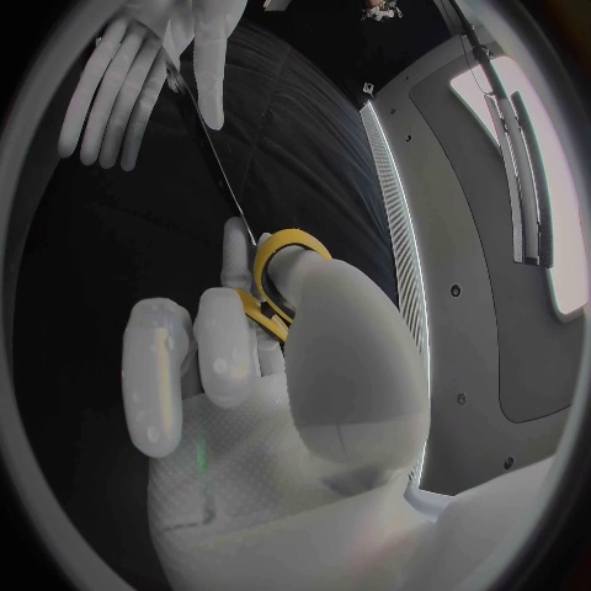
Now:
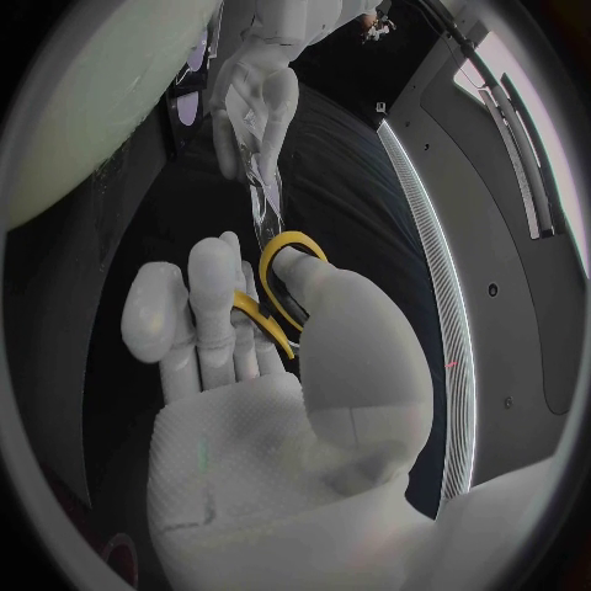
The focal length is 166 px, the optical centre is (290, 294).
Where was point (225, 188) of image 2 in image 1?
[179, 142]
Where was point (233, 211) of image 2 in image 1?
[184, 169]
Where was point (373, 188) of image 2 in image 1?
[347, 166]
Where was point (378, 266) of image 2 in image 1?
[343, 248]
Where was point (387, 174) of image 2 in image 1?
[363, 155]
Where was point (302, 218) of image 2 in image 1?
[264, 184]
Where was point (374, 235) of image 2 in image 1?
[343, 215]
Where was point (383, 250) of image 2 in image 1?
[350, 232]
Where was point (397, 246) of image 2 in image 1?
[364, 230]
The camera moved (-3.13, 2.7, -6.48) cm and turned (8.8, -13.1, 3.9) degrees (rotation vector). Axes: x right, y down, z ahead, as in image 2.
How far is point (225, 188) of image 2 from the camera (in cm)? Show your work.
In image 1: (179, 142)
Lens distortion: too large to triangulate
Depth ≈ 58.6 cm
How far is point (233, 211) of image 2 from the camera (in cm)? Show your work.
In image 1: (184, 169)
Lens distortion: too large to triangulate
Depth ≈ 57.1 cm
